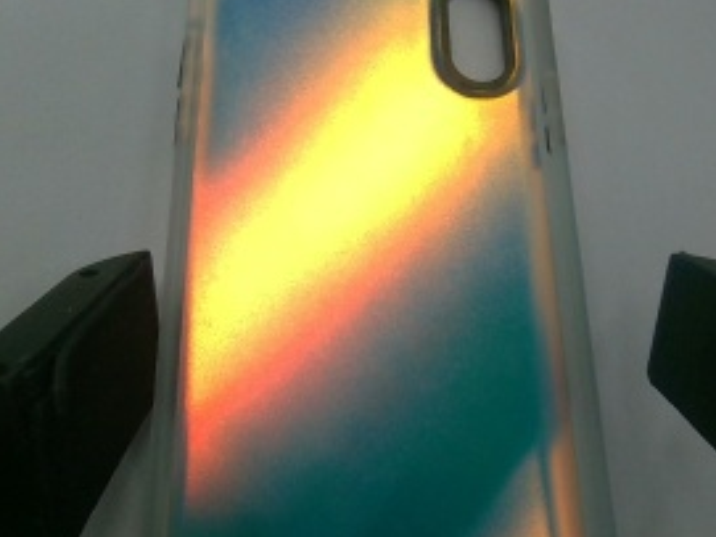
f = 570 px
Query: What distance separates point (424, 369) from the camera? Tell me briefly.
Result: The depth of point (424, 369) is 10.4 cm.
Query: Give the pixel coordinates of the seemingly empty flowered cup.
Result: The camera can't see the seemingly empty flowered cup from here.
Query: At which pixel can you see the phone case, and how far away, in centimeters?
Result: (368, 313), 10.6 cm
